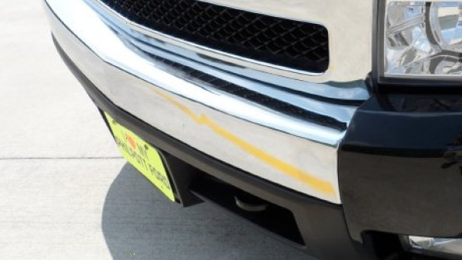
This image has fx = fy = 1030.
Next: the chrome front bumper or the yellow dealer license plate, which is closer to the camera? chrome front bumper
